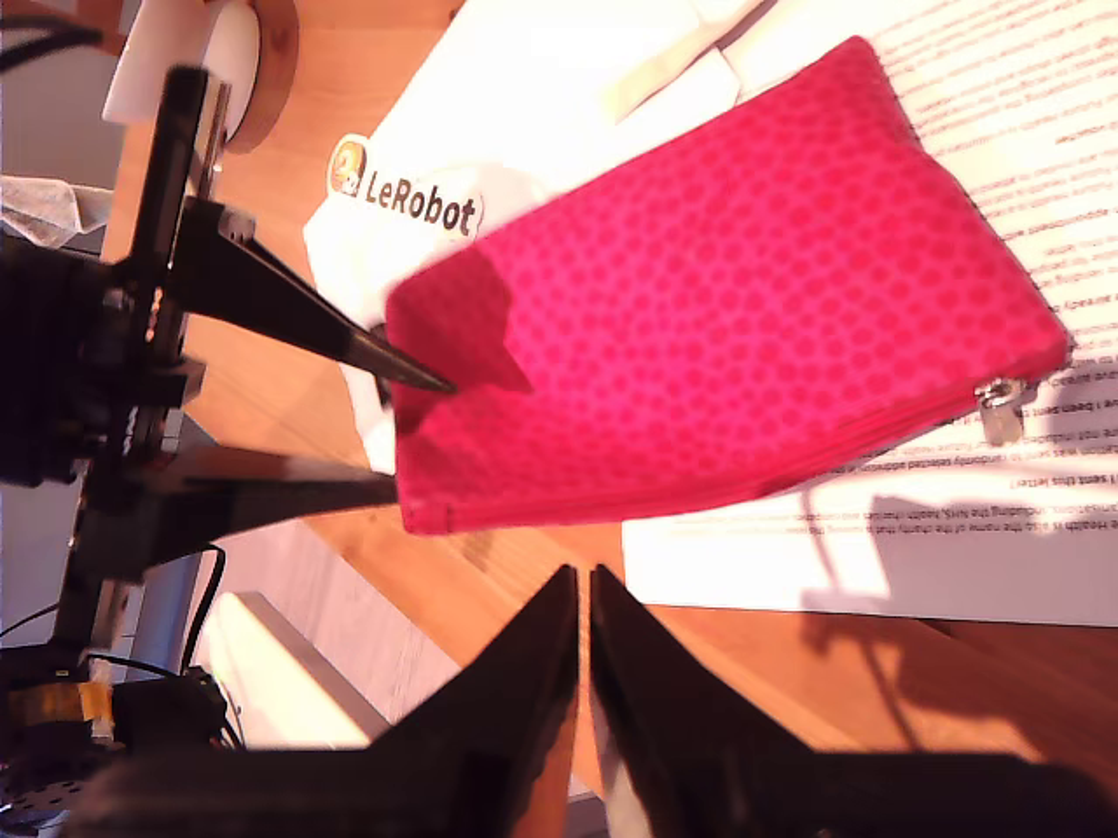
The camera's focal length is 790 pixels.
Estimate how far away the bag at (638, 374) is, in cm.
22.6
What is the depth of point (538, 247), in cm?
27.9
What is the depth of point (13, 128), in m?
1.739
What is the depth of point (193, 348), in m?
0.687
